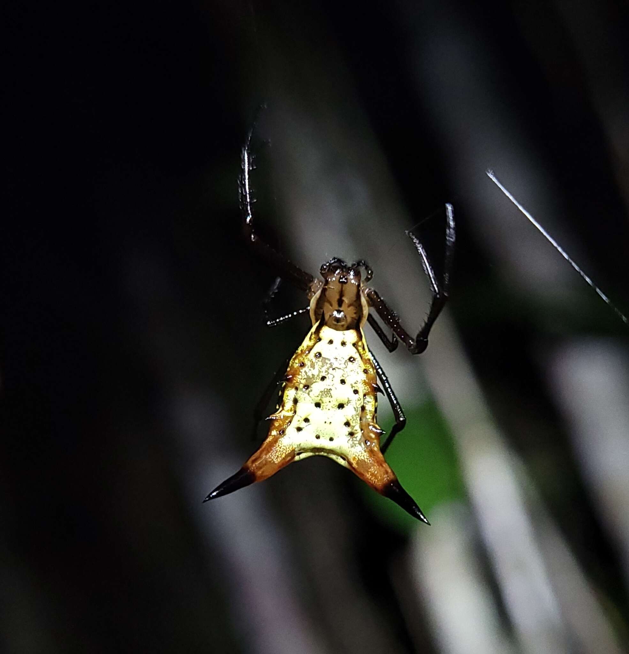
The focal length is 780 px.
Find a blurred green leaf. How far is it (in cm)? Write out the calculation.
Location: (421, 467)
Opposite edges: (403, 532), (438, 409)
Apparent size = √((438 − 403)² + (532 − 409)²) = 128 px
Actual size ≈ 1.0 cm
Distance = focal length × actual size / apparent size = 780 × 1.0 / 128 = 6.1 cm
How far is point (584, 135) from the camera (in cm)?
6.8
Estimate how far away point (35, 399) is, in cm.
7.8
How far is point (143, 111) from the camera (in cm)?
7.4
